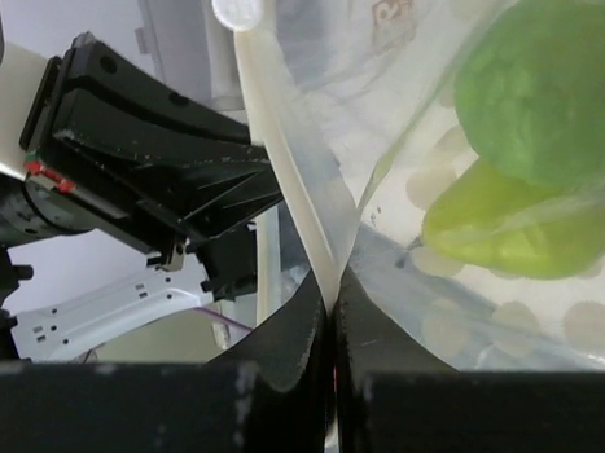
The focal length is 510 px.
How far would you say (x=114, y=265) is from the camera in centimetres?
87.5

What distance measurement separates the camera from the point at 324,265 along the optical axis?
13.1 cm

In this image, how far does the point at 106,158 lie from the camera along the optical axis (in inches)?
9.01

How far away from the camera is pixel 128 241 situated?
0.260 m

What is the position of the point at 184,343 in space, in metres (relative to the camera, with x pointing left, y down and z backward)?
(0.253, 0.253, -1.104)

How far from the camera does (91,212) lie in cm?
23.5

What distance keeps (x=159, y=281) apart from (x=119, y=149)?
0.365m

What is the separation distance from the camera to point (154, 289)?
562 millimetres

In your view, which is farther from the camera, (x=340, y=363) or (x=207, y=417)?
(x=340, y=363)

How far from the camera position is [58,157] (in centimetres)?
21.5

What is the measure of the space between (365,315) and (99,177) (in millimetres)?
169

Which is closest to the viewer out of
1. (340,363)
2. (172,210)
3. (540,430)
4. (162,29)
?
(540,430)

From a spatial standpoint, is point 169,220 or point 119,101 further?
point 169,220

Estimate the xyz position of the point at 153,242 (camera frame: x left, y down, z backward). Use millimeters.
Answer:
(76, 8, -266)

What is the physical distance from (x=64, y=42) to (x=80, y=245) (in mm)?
308

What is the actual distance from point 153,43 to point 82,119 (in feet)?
1.733

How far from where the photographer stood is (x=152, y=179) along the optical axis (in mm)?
245

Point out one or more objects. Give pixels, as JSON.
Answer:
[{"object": "zipper", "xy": [281, 144]}, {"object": "clear floppy plastic bag", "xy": [340, 79]}]
